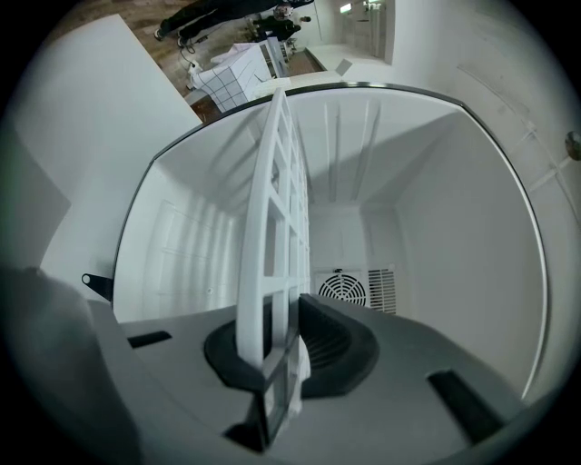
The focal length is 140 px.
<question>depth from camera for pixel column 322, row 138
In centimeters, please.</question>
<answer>The distance between the lens and pixel column 322, row 138 is 13.4 centimeters.</answer>
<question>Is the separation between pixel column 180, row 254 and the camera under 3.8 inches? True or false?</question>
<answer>false</answer>
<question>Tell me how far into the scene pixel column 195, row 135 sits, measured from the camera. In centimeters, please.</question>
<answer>In camera coordinates, pixel column 195, row 135 has a depth of 12.7 centimeters.</answer>
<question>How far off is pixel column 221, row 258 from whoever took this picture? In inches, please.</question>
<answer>In camera coordinates, pixel column 221, row 258 has a depth of 9.5 inches.</answer>
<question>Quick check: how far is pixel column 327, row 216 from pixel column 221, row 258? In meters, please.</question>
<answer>A string stretched from pixel column 327, row 216 to pixel column 221, row 258 would measure 0.225 meters.</answer>
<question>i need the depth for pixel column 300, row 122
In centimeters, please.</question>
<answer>The z-distance from the camera to pixel column 300, row 122 is 12.8 centimeters.</answer>
